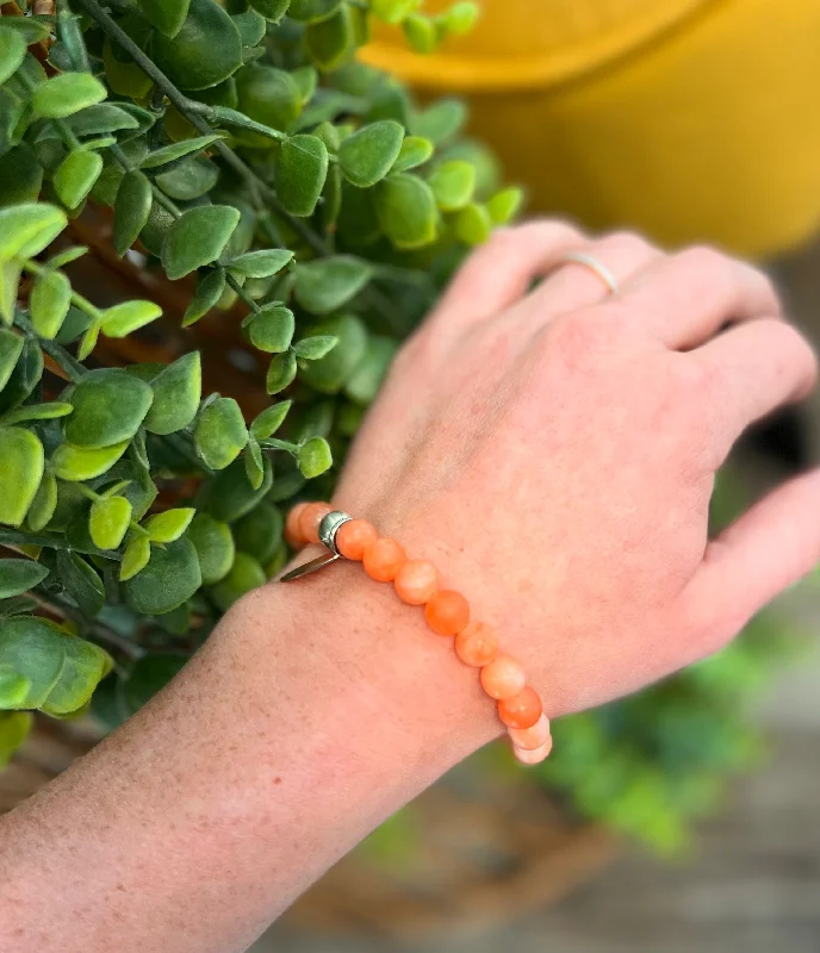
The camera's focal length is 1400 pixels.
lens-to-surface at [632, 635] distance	321 millimeters
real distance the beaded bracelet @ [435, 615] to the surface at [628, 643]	50 millimeters
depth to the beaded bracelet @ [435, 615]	301 millimeters
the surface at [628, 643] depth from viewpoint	321 millimeters
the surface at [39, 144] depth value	273 millimeters
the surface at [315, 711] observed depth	300 millimeters
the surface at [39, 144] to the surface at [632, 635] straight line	167 millimeters
